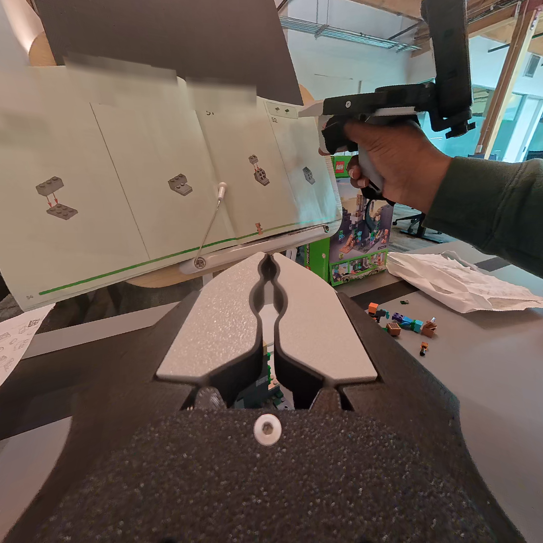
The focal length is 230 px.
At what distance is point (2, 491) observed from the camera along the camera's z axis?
202 mm

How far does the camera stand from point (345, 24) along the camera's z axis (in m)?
3.703

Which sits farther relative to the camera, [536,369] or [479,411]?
[536,369]

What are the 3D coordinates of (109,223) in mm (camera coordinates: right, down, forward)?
(-139, -41, 196)

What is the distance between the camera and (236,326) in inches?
3.09

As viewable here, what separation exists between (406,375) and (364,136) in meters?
0.263

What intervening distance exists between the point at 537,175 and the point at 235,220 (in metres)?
0.284

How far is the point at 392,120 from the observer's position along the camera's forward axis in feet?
0.796

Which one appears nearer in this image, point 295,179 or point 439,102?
point 439,102

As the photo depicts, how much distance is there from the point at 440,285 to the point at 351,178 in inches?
13.21

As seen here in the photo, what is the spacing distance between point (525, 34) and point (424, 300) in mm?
5698

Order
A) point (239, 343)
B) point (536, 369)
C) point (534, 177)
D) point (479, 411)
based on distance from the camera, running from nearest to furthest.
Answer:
point (239, 343) < point (534, 177) < point (479, 411) < point (536, 369)

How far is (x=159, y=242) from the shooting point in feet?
0.686

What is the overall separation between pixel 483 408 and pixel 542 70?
26.915ft

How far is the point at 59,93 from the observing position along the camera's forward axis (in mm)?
184

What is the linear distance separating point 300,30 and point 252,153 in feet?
16.563

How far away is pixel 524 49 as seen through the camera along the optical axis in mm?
3447

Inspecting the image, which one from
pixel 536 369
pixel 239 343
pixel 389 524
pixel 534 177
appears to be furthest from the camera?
pixel 536 369

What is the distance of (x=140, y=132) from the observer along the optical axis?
207mm

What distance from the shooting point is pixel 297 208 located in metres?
0.301

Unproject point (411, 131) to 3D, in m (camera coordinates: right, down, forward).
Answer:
(0.144, -0.145, 0.238)

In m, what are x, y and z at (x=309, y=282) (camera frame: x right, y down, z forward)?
(0.017, 0.005, 0.101)

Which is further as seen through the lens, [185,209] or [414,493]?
[185,209]
